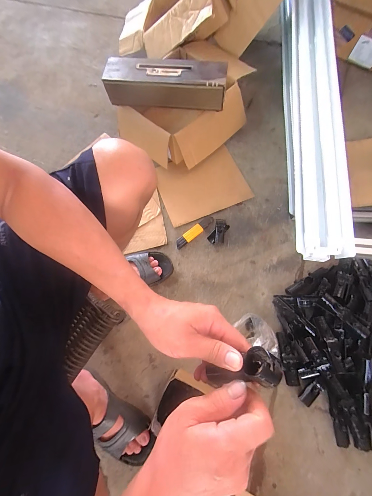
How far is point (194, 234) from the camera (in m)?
0.72
